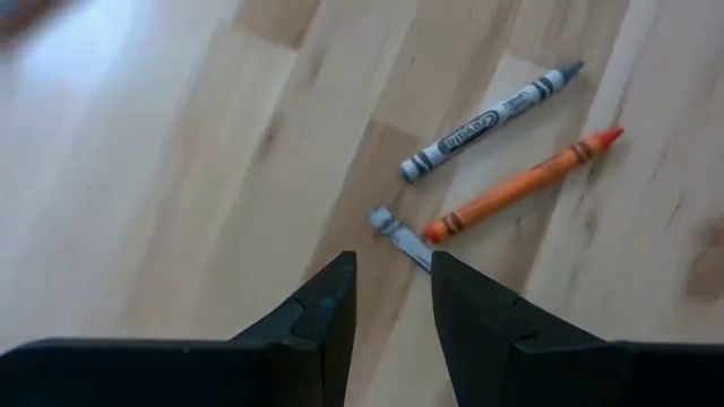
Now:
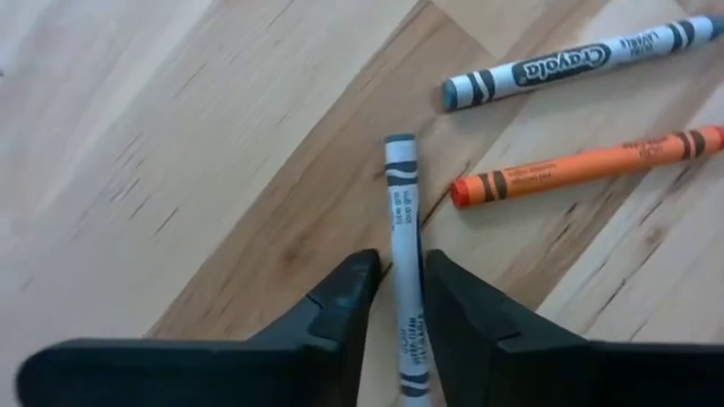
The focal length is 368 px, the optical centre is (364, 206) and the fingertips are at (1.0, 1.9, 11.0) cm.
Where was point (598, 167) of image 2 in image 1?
[521, 188]
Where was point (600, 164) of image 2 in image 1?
[521, 186]
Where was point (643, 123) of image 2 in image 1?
[546, 149]
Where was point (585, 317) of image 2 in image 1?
[556, 297]
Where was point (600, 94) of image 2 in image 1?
[506, 140]
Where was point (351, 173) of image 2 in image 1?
[360, 243]
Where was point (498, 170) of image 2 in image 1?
[452, 211]
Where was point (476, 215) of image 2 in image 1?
[449, 247]
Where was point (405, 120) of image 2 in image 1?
[384, 198]
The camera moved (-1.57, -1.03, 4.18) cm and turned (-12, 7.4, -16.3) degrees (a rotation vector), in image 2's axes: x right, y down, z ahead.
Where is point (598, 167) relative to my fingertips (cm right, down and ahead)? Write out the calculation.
Same point in image 1: (521, 188)
Lens distortion: small
Corrected for the turn = (521, 188) rotated by (12, -7.4, 16.3) degrees = (480, 150)
Disparity in x = 480 − 598 = -118 px
Pixels from centre = 480 − 364 = 116 px
Depth = (focal length × move right − pixels from centre × move ahead) ÷ disparity = (368 × (-1.57) − 116 × 4.18) ÷ (-118) = (-577.76 − 484.88) ÷ (-118) = -1062.64 ÷ (-118) = 9.0 cm
Right of the camera = (x − centre x) × depth ÷ focal length = (598 − 364) × 9.0 ÷ 368 = 5.7 cm
Down from the camera = (y − centre y) × depth ÷ focal length = (167 − 206) × 9.0 ÷ 368 = -1.0 cm
Offset = (right, down, depth) − fingertips = (5.7, -1.0, 9.0) − (1.0, 1.9, 11.0) = (4.7, -2.9, -2.0) cm
Is that point where the fingertips would close? no
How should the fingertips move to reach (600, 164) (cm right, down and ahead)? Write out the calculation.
Same point in image 1: (521, 186)
Lens distortion: small
Corrected for the turn = (521, 186) rotated by (12, -7.4, 16.3) degrees = (481, 148)
Disparity in x = 481 − 600 = -119 px
Pixels from centre = 481 − 364 = 117 px
Depth = (focal length × move right − pixels from centre × move ahead) ÷ disparity = (368 × (-1.57) − 117 × 4.18) ÷ (-119) = (-577.76 − 489.06) ÷ (-119) = -1066.82 ÷ (-119) = 9.0 cm
Right of the camera = (x − centre x) × depth ÷ focal length = (600 − 364) × 9.0 ÷ 368 = 5.8 cm
Down from the camera = (y − centre y) × depth ÷ focal length = (164 − 206) × 9.0 ÷ 368 = -1.0 cm
Offset = (right, down, depth) − fingertips = (5.8, -1.0, 9.0) − (1.0, 1.9, 11.0) = (4.8, -2.9, -2.0) cm
Is that point where the fingertips would close? no
